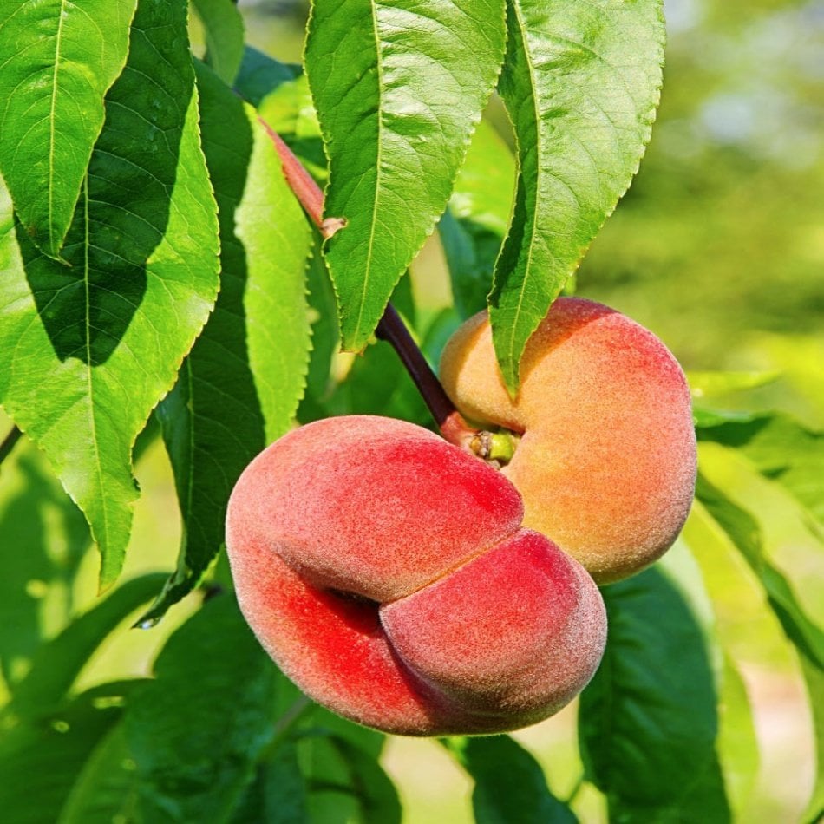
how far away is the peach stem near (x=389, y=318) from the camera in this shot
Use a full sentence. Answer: The camera's distance to the peach stem near (x=389, y=318) comes out to 31.3 centimetres.
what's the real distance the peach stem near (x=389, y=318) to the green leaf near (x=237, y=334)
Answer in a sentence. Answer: The Euclidean distance from the peach stem near (x=389, y=318) to the green leaf near (x=237, y=334) measures 2.9 centimetres.
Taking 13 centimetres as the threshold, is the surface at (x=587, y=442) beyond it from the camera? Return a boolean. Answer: True
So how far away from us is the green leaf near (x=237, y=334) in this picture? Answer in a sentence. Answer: The camera is separated from the green leaf near (x=237, y=334) by 32.2 centimetres.
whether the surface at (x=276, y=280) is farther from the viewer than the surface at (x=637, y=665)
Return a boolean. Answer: False
